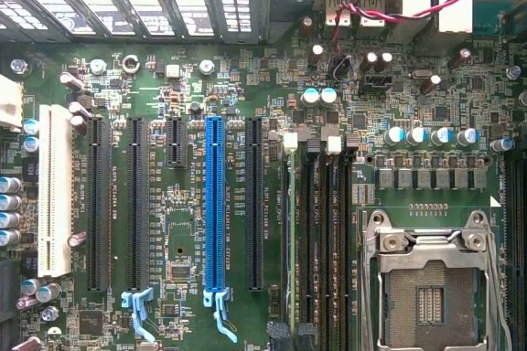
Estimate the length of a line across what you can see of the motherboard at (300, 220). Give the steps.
Actual size ≈ 27.2 cm
Endpoints: (3, 226), (506, 217)
Size in pixels = √((506 − 3)² + (226 − 217)²) = 503 px
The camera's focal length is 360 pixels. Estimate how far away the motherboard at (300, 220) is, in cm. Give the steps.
Distance from the camera = focal length × actual size ÷ size in pixels = 360 × 27.2 ÷ 503 = 19.5 cm
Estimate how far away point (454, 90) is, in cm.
20.3
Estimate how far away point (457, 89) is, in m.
0.203
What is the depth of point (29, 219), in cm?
19.2
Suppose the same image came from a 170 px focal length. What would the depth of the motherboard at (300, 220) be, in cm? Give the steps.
Distance from the camera = focal length × actual size ÷ size in pixels = 170 × 27.2 ÷ 503 = 9.2 cm
